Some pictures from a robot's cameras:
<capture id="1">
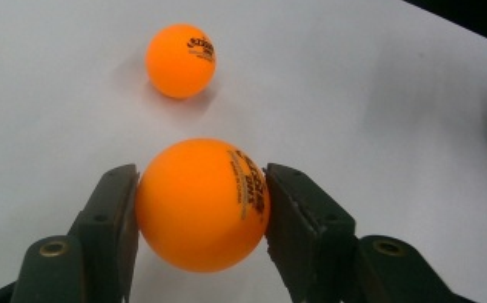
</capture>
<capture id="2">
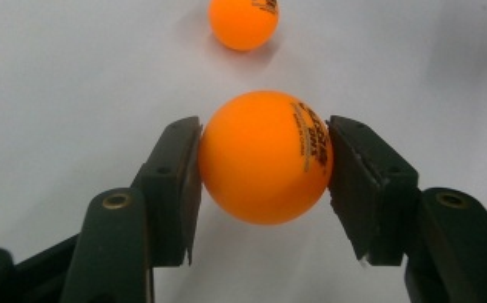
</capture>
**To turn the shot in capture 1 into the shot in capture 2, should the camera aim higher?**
no

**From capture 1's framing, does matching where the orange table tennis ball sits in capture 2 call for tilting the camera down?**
yes

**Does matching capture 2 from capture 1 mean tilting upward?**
no

